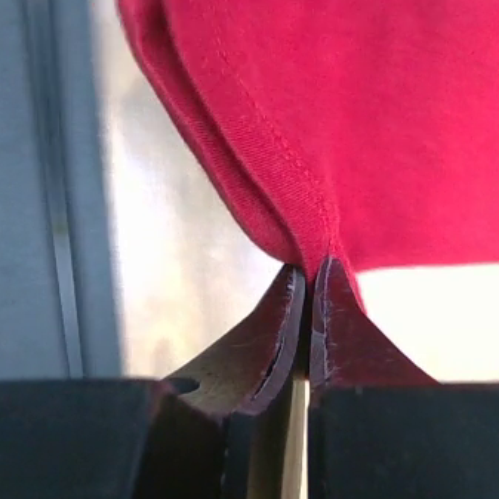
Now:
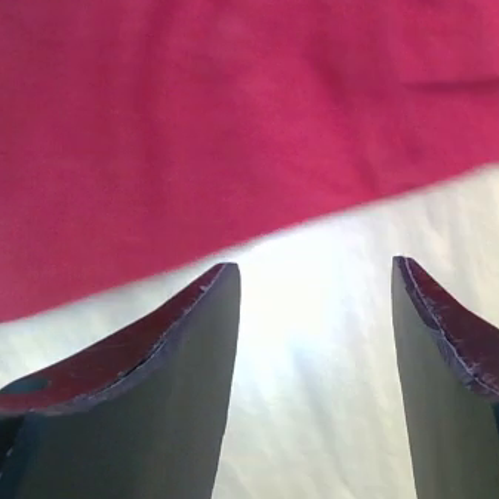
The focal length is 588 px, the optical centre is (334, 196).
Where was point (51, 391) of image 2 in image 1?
on the gripper
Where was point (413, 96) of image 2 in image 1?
out of view
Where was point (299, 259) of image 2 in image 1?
out of view
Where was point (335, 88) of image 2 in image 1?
out of view
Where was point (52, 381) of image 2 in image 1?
on the gripper
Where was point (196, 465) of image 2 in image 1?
on the gripper
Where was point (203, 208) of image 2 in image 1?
out of view
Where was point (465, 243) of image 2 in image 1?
out of view
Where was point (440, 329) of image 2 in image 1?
on the gripper
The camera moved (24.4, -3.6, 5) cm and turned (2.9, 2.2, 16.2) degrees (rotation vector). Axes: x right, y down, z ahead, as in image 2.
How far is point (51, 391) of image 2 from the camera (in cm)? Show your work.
In image 1: it moves with the camera, so can't triangulate
Depth by eye ≈ 7.0 cm
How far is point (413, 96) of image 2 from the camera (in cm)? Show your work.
In image 1: out of view, so can't triangulate
Depth by eye ≈ 27.3 cm
